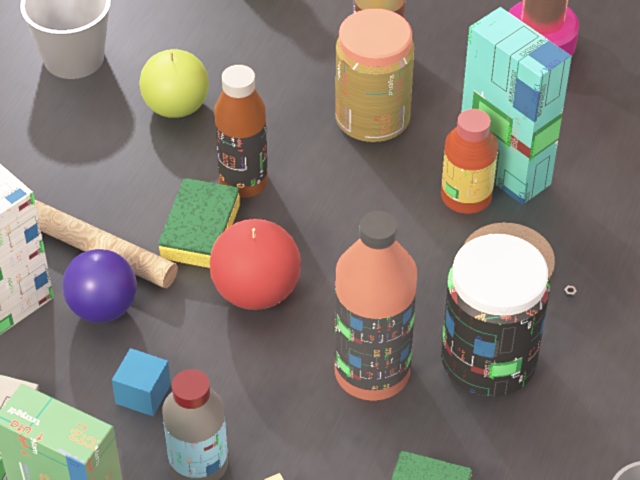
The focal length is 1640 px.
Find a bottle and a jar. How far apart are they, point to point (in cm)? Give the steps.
Bottle: pixel (469, 163), depth: about 153.4 cm
Jar: pixel (374, 75), depth: about 157.1 cm
Difference across the image: about 12.2 cm
Depth difference = 157.1 - 153.4 = 3.7 cm
Straight-line distance = sqrt(difference across the image^2 + depth difference^2) = sqrt(12.2^2 + 3.7^2) = 12.7 cm
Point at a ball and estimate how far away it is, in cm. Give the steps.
Position in the image: (99, 285)
Opposite edges: (62, 286), (136, 286)
Size in the image = 136 - 62 = 74 px
Physical size: about 6.6 cm
Depth = focal length * physical size / size in the image = 1640 * 6.6 / 74 = 146.3 cm
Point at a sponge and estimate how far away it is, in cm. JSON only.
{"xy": [198, 221], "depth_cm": 154.7}
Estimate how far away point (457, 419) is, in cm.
143.2
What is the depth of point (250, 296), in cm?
146.6
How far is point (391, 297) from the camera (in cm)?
134.1
